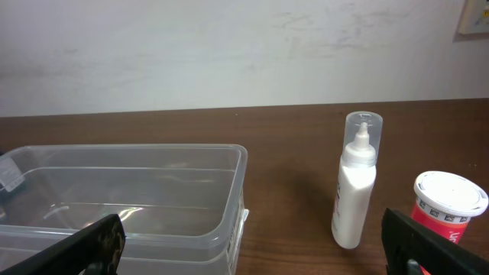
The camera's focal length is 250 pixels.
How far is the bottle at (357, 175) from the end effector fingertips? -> The bottle at (357, 175) is 16.3cm away.
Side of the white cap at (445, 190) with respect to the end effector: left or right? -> The answer is right.
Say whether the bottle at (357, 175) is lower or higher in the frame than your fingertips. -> In the frame, the bottle at (357, 175) appears higher than the fingertips.
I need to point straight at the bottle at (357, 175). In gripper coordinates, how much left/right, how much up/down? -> The alignment correction needed for the bottle at (357, 175) in the gripper's own frame is 10.2cm to the right and 5.2cm down.
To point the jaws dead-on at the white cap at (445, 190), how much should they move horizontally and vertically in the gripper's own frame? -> It's 15.4cm to the right and 4.3cm down in the gripper's frame.
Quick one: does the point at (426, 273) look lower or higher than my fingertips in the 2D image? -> In the 2D image, the point at (426, 273) appears lower than the fingertips.
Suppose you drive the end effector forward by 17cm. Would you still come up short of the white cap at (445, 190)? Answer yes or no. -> No
